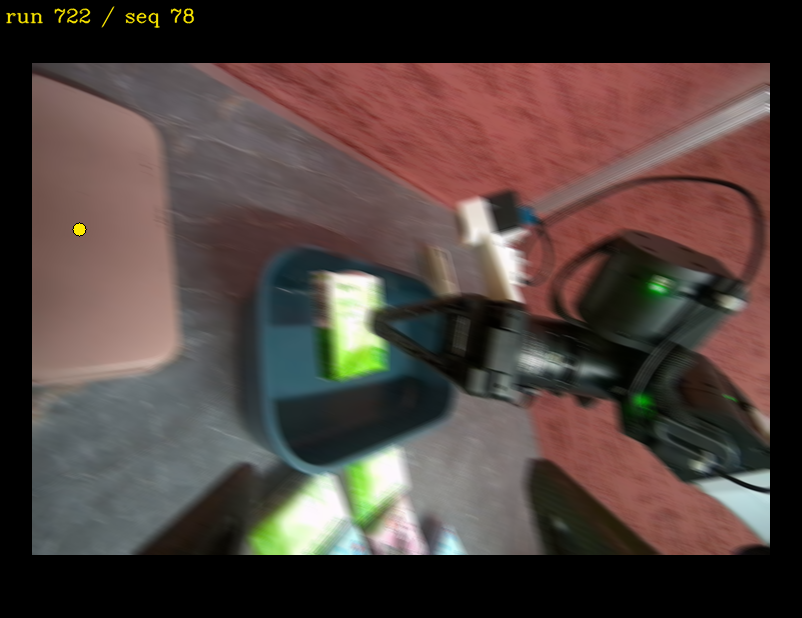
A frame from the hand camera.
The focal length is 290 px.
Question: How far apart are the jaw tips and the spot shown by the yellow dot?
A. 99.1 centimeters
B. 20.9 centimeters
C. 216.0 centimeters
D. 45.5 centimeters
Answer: B

